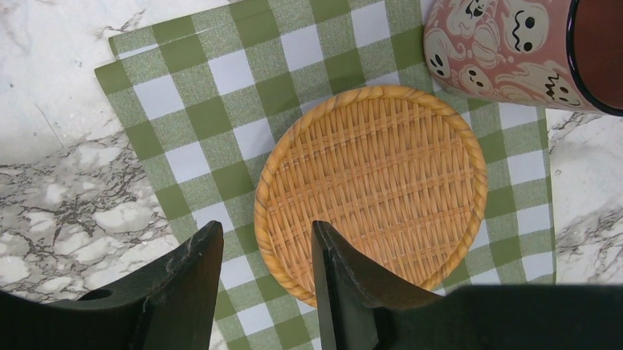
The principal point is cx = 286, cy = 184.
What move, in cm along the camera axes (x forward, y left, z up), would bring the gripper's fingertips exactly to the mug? (1.2, -11.9, 8.5)
